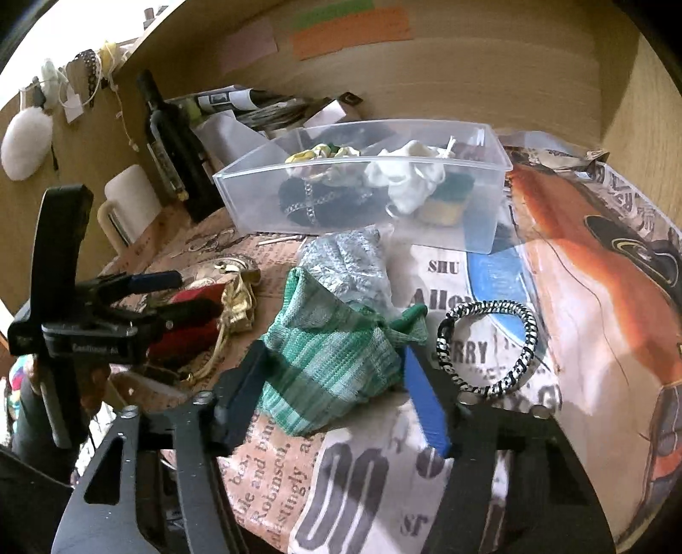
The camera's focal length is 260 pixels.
Prompt: How distant is the white mug located at 128,205 from the green knit cloth located at 328,362? (in inches) No need to be exact.
Response: 17

Prompt: Tell me the distance from the viewpoint to the bagged grey knit located at 345,264. (in inches) No need to be exact.
Response: 6

Prompt: The white cloth located at 409,175 — depth? (in inches) No need to be exact.
Response: 6

